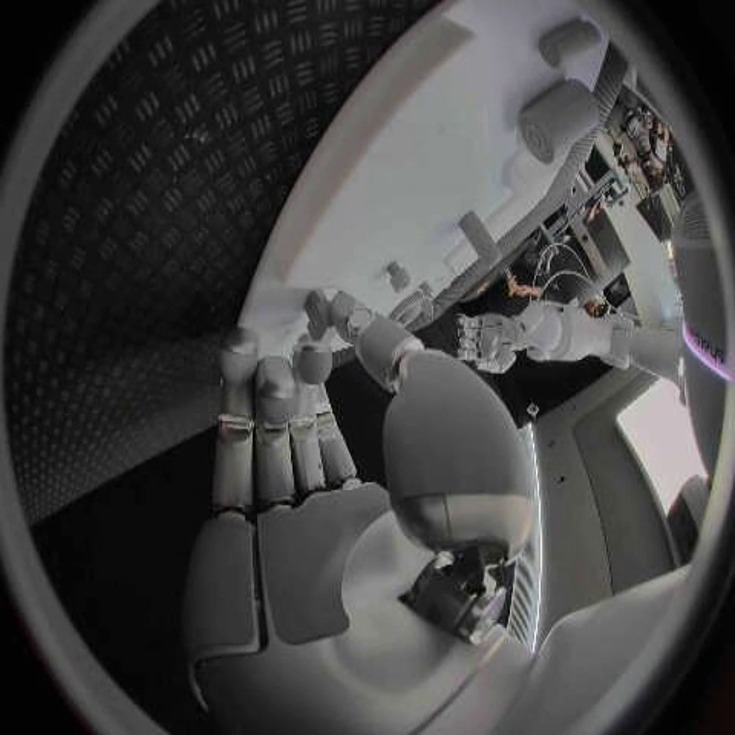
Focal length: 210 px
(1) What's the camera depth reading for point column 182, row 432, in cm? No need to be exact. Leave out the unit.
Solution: 15
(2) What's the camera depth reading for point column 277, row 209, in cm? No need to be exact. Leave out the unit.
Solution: 7
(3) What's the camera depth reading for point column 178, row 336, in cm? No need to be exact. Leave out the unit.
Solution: 8
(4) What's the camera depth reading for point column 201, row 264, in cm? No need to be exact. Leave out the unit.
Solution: 7
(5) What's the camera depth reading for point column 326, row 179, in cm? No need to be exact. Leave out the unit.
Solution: 6
